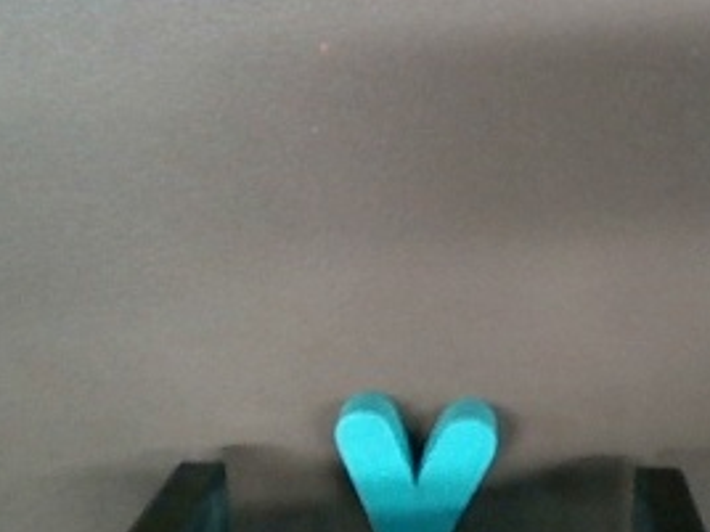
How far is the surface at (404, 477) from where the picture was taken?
About 0.156 m.
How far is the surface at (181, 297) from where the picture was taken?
About 0.161 m.
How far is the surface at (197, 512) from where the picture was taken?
About 0.148 m.
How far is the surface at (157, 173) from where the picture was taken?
About 0.156 m.
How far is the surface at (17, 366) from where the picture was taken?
About 0.168 m.
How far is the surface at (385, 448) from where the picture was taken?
About 0.155 m.
